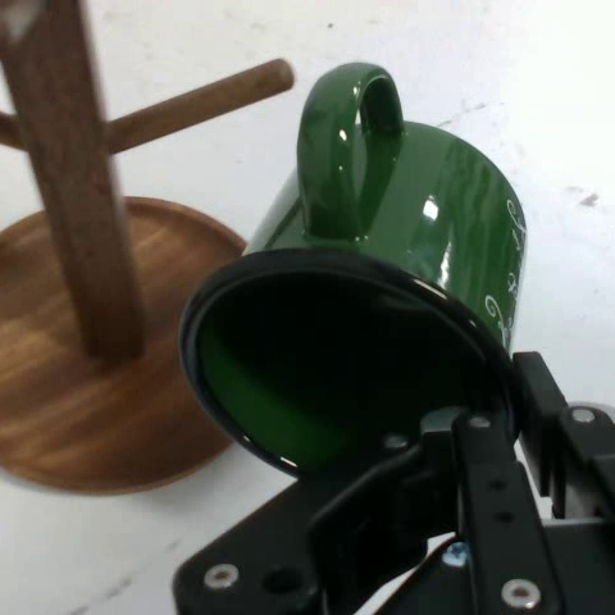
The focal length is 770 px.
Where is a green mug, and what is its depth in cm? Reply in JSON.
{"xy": [385, 272], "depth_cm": 16.0}
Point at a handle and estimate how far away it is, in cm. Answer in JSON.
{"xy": [324, 223], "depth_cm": 16.2}
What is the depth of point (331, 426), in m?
0.23
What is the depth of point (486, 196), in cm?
20.4
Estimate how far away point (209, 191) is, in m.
0.41
